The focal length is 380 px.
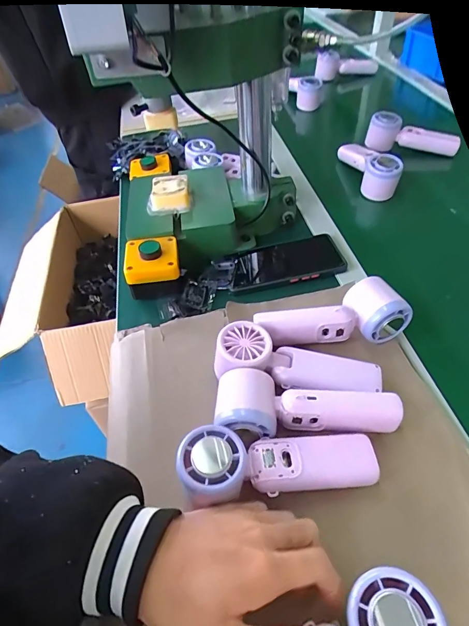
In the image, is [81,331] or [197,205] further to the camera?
[81,331]

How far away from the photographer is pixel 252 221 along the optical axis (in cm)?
54.9

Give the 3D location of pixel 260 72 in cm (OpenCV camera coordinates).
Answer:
(3.0, -27.7, 44.0)

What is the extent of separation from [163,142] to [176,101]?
4.13 inches

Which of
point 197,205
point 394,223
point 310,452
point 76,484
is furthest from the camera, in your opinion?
point 394,223

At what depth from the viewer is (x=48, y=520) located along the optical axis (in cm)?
23.5

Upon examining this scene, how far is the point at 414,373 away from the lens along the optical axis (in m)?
0.403

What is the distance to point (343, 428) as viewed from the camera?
34.6 centimetres

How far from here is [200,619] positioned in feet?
0.718

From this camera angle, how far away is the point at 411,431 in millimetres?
351

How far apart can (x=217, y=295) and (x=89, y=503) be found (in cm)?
30.7

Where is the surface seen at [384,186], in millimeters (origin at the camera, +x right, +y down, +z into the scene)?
(241, -202, 613)

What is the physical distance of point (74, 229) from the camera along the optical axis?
1.049 m

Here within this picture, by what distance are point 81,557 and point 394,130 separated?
0.793 meters

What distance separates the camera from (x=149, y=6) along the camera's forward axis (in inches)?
13.32

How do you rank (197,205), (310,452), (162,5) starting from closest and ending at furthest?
(310,452)
(162,5)
(197,205)

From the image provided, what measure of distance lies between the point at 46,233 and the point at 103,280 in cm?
16.1

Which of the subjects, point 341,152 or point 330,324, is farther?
point 341,152

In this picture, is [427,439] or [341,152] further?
[341,152]

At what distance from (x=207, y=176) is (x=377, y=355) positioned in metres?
0.364

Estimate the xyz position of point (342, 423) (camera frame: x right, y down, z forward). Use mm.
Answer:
(98, 100, 345)

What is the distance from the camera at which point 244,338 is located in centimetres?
37.8

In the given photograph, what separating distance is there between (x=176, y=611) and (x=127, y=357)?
271mm
